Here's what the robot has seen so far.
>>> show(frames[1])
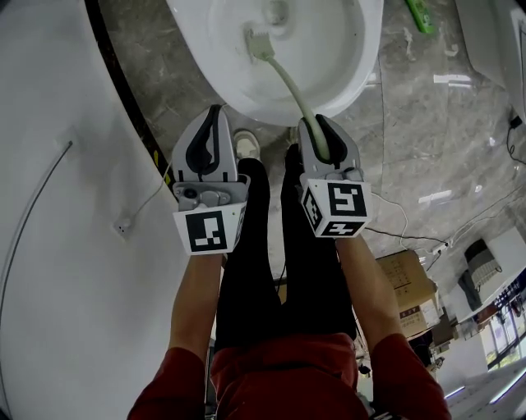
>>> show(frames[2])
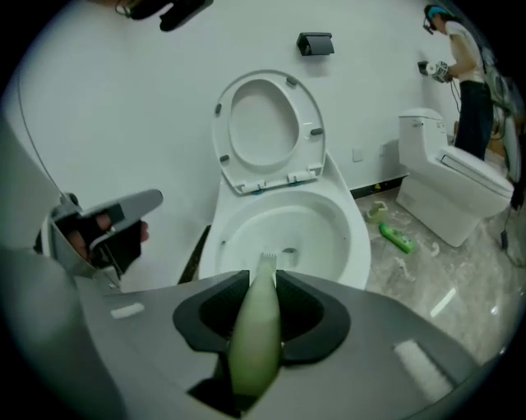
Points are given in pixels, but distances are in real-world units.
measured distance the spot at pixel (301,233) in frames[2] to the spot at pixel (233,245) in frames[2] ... 223 mm.
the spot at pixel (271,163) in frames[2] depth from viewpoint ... 388 mm.
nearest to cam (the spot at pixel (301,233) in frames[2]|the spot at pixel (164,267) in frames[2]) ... The spot at pixel (301,233) in frames[2].
